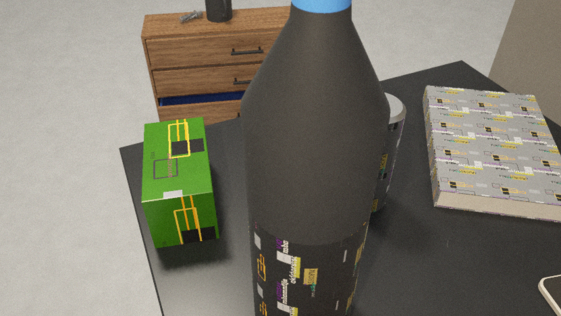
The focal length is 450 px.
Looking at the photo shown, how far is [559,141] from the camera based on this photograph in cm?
60.2

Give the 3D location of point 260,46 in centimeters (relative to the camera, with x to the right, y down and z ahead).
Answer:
(-7.0, -38.4, 152.9)

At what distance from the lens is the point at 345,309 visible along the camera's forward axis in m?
0.363

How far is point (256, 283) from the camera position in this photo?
1.156ft

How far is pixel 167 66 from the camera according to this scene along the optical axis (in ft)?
5.013

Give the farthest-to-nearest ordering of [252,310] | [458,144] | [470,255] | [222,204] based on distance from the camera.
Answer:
[458,144], [222,204], [470,255], [252,310]

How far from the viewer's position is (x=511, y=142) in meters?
0.559

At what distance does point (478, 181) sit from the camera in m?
0.508

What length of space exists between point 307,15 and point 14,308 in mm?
1527

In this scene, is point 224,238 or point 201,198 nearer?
point 201,198

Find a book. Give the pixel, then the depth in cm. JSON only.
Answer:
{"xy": [495, 156], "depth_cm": 53.9}

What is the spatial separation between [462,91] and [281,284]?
1.498 feet

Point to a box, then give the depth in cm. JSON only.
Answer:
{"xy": [177, 183], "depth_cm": 43.9}

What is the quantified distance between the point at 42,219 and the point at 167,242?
140.6cm

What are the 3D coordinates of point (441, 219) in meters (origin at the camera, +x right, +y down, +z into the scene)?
(0.180, 0.069, 0.500)

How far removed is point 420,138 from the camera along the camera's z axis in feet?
1.988

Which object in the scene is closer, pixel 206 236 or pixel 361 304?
pixel 361 304

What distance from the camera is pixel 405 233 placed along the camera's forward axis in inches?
19.08

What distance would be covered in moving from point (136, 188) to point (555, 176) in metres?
0.489
